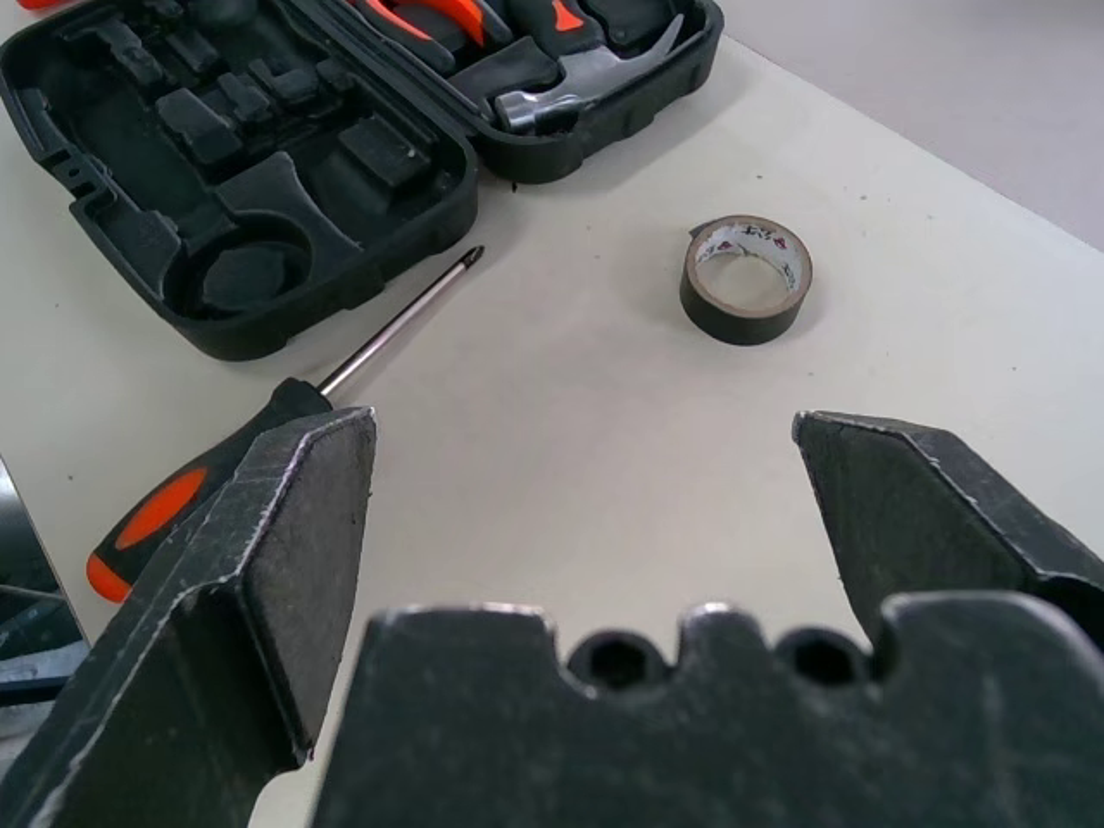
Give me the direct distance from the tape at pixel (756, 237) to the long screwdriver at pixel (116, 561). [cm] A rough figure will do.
Estimated: 25 cm.
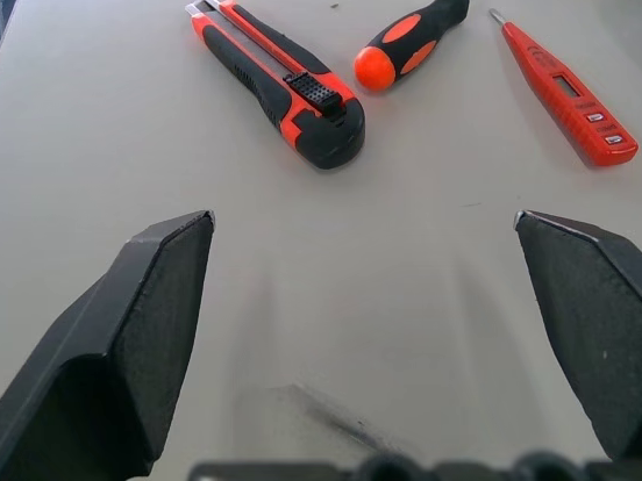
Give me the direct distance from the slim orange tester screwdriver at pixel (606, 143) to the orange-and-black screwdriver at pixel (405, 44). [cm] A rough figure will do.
Estimated: 10 cm.
